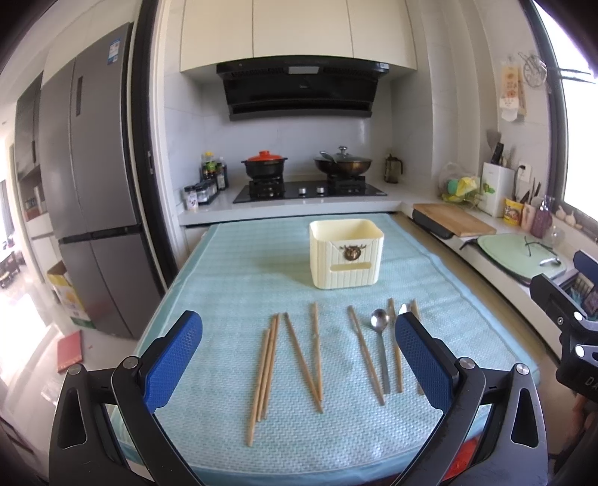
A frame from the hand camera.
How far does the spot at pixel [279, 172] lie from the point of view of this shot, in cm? 118.0
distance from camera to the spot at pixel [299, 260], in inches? 26.4
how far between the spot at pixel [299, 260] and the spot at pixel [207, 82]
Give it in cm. 129.6
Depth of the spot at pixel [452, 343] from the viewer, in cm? 34.3
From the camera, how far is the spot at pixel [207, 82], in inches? 43.5
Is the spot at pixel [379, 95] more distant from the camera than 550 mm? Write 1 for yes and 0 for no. 1
